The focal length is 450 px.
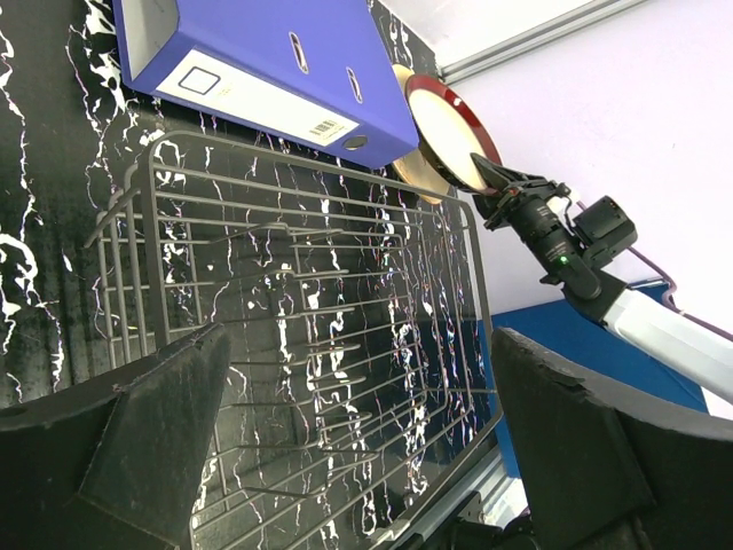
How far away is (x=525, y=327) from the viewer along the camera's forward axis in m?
0.758

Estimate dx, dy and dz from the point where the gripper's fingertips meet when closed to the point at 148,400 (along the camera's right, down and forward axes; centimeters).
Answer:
(-4.4, 0.6, -5.7)

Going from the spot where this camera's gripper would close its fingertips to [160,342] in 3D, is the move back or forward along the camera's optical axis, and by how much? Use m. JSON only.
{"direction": "forward", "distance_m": 0.045}

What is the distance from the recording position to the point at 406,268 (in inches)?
23.96

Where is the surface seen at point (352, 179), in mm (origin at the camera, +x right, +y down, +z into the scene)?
(-19, -120, 535)

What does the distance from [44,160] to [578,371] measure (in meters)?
0.309

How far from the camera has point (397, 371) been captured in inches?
21.81

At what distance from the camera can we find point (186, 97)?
332mm

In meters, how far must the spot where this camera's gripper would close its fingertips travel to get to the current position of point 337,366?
0.321

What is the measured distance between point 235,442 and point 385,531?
21.9 centimetres

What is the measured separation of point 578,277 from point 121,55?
1.705ft

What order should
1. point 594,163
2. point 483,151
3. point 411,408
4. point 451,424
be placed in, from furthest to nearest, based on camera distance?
point 594,163, point 483,151, point 451,424, point 411,408

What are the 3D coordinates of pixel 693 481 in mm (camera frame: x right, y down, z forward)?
(44, 27, 60)

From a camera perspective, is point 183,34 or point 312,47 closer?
point 183,34

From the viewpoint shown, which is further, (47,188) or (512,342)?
(47,188)

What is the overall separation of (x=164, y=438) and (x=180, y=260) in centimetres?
25.6

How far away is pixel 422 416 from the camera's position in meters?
0.584

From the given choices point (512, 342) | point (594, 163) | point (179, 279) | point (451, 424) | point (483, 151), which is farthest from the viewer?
point (594, 163)

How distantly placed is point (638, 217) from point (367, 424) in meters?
0.573

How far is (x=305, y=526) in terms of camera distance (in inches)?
15.46

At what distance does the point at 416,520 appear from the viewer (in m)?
0.544

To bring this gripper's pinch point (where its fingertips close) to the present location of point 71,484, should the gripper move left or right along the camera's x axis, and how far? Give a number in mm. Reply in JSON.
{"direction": "left", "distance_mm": 44}

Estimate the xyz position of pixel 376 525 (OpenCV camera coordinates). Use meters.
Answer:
(0.009, 0.264, 0.475)

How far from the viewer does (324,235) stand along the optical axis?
471 mm

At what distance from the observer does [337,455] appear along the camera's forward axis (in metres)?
0.440

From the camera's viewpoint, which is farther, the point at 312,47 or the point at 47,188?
the point at 312,47

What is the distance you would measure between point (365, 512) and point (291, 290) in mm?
247
